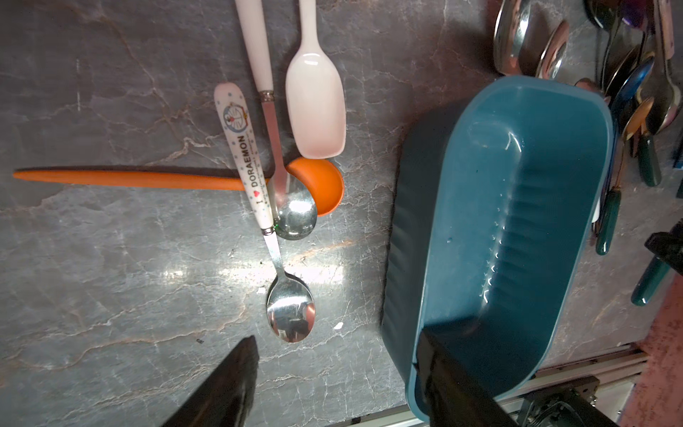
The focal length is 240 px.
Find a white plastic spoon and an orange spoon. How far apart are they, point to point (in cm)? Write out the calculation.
White plastic spoon: at (316, 105), depth ≈ 15.3 cm
Orange spoon: at (316, 172), depth ≈ 16.4 cm
Offset in the image plane ≈ 3.8 cm
Depth offset = 16.4 - 15.3 = 1.1 cm
Straight-line distance = sqrt(offset in the image plane^2 + depth offset^2) = sqrt(3.8^2 + 1.1^2) = 4.0 cm
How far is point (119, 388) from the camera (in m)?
0.167
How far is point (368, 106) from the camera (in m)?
0.178
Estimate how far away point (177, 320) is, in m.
0.169
